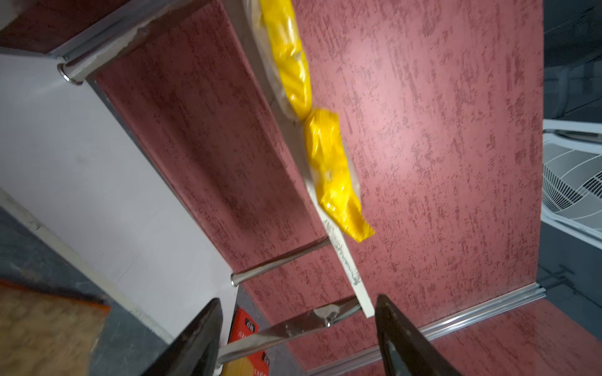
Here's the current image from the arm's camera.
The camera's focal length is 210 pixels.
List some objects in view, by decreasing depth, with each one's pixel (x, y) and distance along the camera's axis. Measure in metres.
white strip: [336, 236]; 0.259 m
yellow plastic bag: [335, 195]; 0.139 m
yellow plastic bag: [278, 18]; 0.117 m

